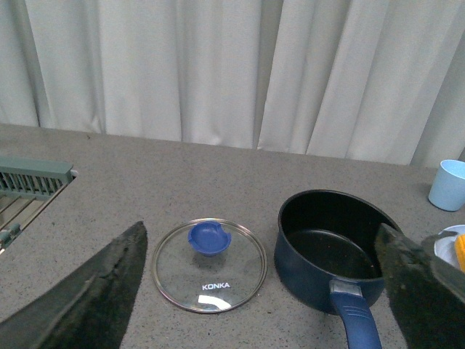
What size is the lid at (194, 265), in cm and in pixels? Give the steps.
Real size: about 16.5 cm
Opposite edges: (152, 265), (266, 265)
Size in the image = 266 - 152 = 114 px
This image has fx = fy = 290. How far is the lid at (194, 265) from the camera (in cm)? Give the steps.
Depth = focal length * real size / size in the image = 290 * 16.5 / 114 = 42.0 cm
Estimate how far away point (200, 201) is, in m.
0.550
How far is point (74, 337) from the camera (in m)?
0.062
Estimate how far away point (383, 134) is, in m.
0.683
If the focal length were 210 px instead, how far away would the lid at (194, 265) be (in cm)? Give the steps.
Depth = focal length * real size / size in the image = 210 * 16.5 / 114 = 30.4 cm
